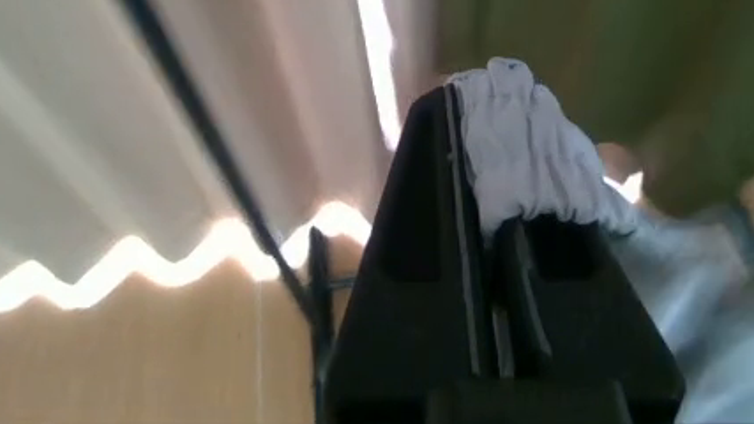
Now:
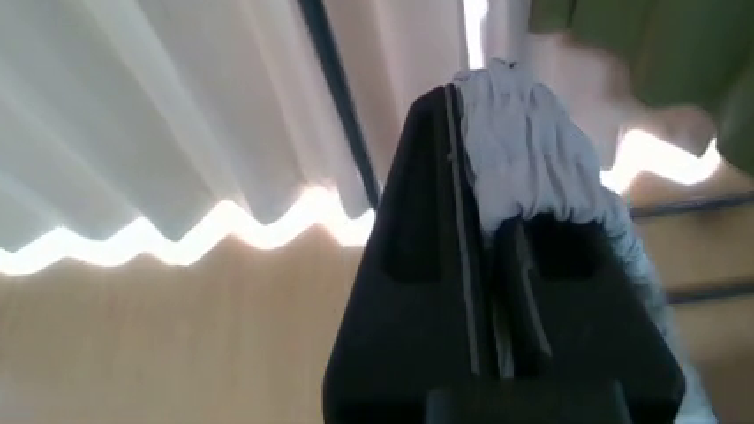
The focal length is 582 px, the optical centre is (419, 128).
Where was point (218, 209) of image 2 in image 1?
[119, 246]
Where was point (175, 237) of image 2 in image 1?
[72, 278]
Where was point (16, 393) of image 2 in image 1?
out of view
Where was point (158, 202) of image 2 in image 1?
[42, 243]
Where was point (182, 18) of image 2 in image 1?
[46, 56]
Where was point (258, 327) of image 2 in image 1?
[165, 376]
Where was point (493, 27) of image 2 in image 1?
[400, 66]
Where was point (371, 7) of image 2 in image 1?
[269, 38]
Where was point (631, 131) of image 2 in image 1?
hidden
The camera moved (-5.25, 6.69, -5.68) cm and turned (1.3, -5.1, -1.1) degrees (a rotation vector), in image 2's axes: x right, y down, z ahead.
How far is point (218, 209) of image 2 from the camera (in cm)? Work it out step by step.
Match in image 1: (119, 246)
Lens distortion: small
With the camera's turn undone = (119, 246) rotated by (-1.3, 5.1, 1.1) degrees = (178, 250)
Shift in y = 250 - 209 = 41 px
Pixels from centre = 250 - 128 = 122 px
Depth = (focal length * move down - pixels from centre * move ahead) / shift = (582 * 6.69 - 122 * (-5.68)) / 41 = (3893.58 - (-692.96)) / 41 = 4586.54 / 41 = 111.9 cm
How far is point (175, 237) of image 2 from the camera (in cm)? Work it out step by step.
Match in image 1: (72, 278)
Lens distortion: small
With the camera's turn undone = (72, 278) rotated by (-1.3, 5.1, 1.1) degrees = (134, 279)
Shift in y = 279 - 237 = 42 px
Pixels from centre = 279 - 128 = 151 px
Depth = (focal length * move down - pixels from centre * move ahead) / shift = (582 * 6.69 - 151 * (-5.68)) / 42 = (3893.58 - (-857.68)) / 42 = 4751.26 / 42 = 113.1 cm
